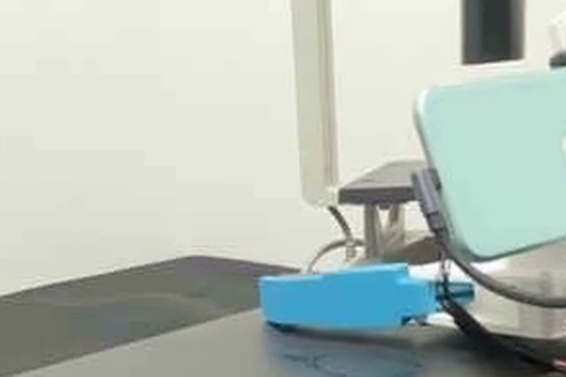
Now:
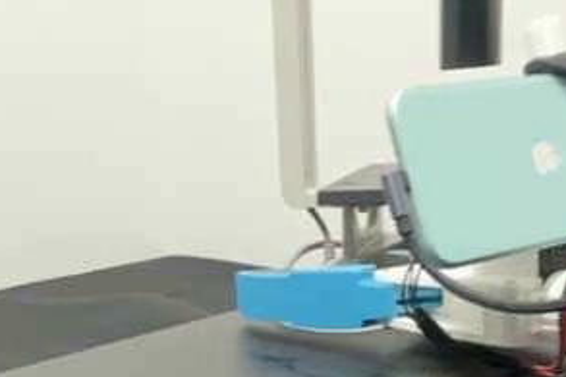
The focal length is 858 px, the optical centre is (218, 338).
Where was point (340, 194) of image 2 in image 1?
[362, 192]
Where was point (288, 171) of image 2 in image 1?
[309, 169]
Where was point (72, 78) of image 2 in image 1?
[91, 80]
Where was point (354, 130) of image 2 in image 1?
[374, 129]
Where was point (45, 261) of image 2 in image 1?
[65, 263]
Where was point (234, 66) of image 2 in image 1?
[252, 66]
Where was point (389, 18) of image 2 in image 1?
[408, 14]
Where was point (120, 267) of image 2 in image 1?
[140, 268]
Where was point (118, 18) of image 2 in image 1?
[136, 19]
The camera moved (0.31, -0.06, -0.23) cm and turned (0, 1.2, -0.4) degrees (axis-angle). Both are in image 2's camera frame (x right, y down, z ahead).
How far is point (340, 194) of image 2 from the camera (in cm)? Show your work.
Same point in image 1: (362, 192)
Lens distortion: small
Corrected for the turn = (362, 192) rotated by (0, -1.2, 0.4) degrees = (345, 193)
Shift in x = 345 - 340 = 5 px, too small to triangulate
Depth: about 63.5 cm
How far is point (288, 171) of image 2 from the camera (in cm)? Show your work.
Same point in image 1: (309, 169)
Lens distortion: small
Corrected for the turn = (309, 169) rotated by (0, -1.2, 0.4) degrees = (292, 170)
Shift in x = 292 - 288 = 4 px, too small to triangulate
Depth: about 66.4 cm
